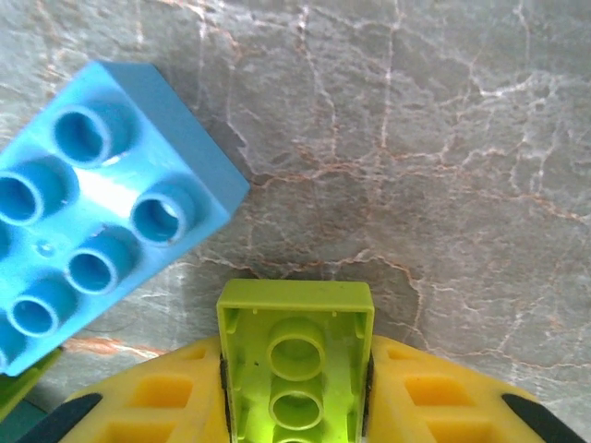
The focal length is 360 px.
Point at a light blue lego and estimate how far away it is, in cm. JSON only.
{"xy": [115, 182], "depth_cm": 5.9}
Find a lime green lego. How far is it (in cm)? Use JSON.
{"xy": [296, 337], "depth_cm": 7.4}
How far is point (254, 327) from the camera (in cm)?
7.8
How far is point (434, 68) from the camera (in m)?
0.068
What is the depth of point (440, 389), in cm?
7.0
